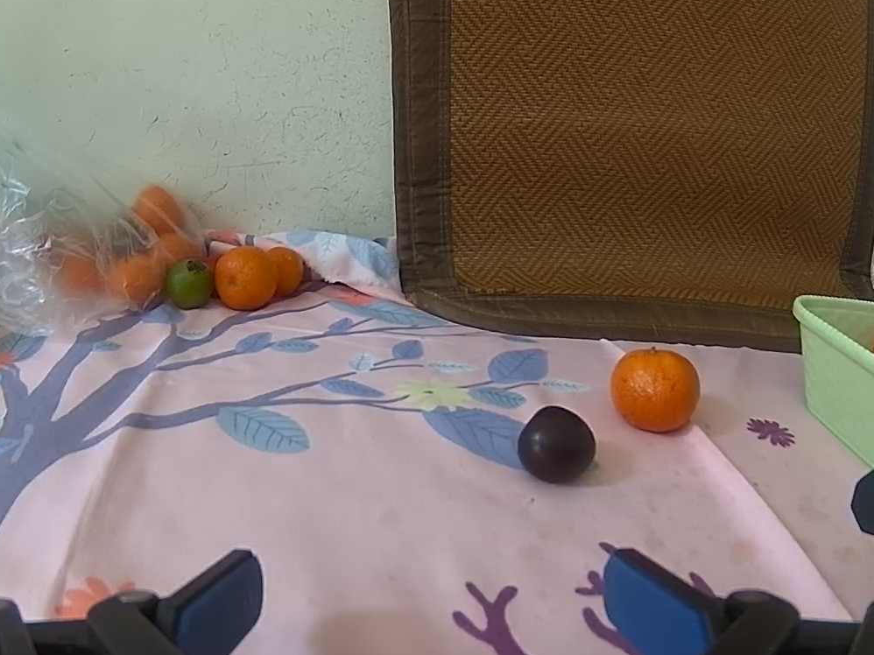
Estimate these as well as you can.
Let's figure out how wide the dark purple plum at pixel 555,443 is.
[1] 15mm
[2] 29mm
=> [2]
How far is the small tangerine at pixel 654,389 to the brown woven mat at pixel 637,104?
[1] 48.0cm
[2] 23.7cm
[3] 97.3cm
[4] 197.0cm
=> [2]
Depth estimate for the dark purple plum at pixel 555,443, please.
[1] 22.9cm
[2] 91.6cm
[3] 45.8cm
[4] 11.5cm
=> [1]
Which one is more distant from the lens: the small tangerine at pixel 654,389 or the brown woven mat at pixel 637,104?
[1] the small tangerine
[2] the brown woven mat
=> [2]
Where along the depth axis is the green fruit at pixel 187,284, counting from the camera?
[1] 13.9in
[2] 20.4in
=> [1]
